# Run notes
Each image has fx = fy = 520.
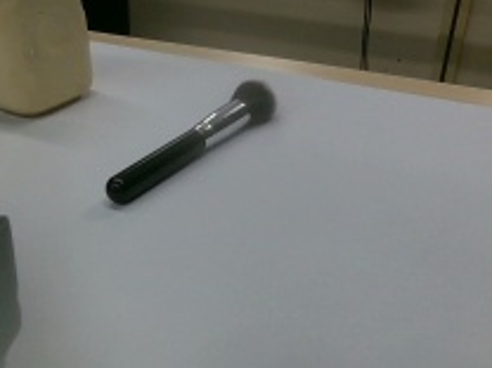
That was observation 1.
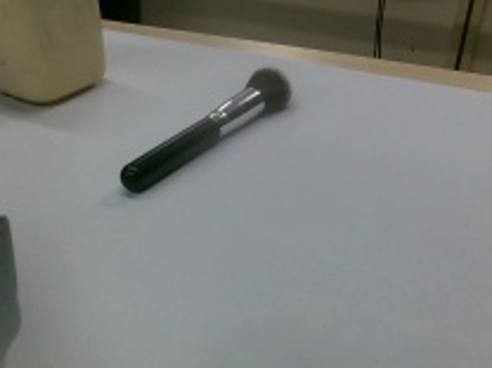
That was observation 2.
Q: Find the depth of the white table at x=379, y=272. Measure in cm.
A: The depth is 23.9 centimetres.
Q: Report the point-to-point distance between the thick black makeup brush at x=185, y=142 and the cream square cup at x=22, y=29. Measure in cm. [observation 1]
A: approx 15.3 centimetres
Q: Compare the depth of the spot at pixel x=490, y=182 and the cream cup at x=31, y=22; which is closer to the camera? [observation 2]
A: I'd say the spot at pixel x=490, y=182.
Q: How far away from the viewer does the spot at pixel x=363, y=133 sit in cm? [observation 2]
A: About 35.7 centimetres.
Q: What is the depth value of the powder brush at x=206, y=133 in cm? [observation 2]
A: The depth is 33.1 centimetres.
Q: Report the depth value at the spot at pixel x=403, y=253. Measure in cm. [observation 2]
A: 25.0 centimetres.
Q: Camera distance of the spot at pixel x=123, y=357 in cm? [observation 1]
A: 20.2 centimetres, roughly.
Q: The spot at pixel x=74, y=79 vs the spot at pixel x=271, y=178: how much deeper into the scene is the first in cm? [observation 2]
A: That's about 9.9 centimetres.
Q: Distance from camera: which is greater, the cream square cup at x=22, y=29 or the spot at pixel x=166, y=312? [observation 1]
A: It would be the cream square cup at x=22, y=29.
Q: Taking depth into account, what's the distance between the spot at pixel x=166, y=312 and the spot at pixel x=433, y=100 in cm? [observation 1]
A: 30.7 centimetres or so.
